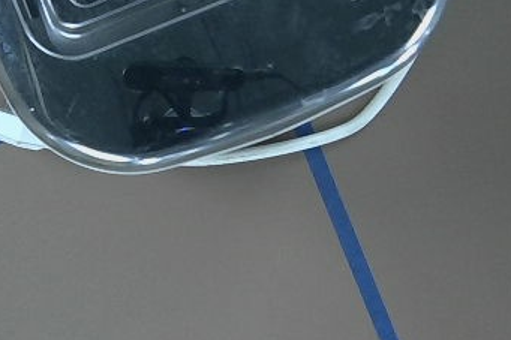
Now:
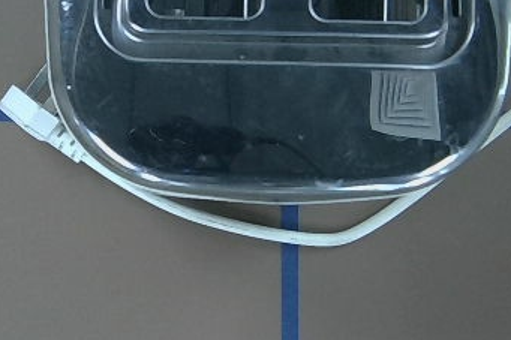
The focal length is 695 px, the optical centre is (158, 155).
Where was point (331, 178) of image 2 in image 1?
[316, 92]
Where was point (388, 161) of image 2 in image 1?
[364, 52]
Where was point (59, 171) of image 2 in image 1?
[67, 170]
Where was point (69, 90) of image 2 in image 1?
[34, 112]
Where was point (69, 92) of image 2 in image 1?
[34, 113]
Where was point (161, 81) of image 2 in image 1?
[115, 67]
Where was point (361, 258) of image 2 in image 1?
[384, 133]
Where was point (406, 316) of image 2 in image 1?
[448, 170]
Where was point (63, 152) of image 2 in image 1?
hidden
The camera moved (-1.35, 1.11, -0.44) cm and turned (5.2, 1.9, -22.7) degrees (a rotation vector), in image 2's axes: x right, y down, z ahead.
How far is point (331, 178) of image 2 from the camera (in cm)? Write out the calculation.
In image 1: (316, 92)
Lens distortion: small
Corrected for the turn = (316, 92) rotated by (-5.2, -1.9, 22.7) degrees = (292, 215)
Parallax in x = 292 - 331 = -39 px
Pixels from centre = 292 - 158 = 134 px
Depth = (focal length * move right - pixels from centre * move ahead) / parallax = (695 * (-1.35) - 134 * (-0.44)) / (-39) = (-938.25 - (-58.96)) / (-39) = -879.29 / (-39) = 22.5 cm
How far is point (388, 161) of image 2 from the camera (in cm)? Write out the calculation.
In image 1: (364, 52)
Lens distortion: small
Corrected for the turn = (364, 52) rotated by (-5.2, -1.9, 22.7) degrees = (350, 196)
Parallax in x = 350 - 388 = -38 px
Pixels from centre = 350 - 158 = 192 px
Depth = (focal length * move right - pixels from centre * move ahead) / parallax = (695 * (-1.35) - 192 * (-0.44)) / (-38) = (-938.25 - (-84.48)) / (-38) = -853.77 / (-38) = 22.5 cm
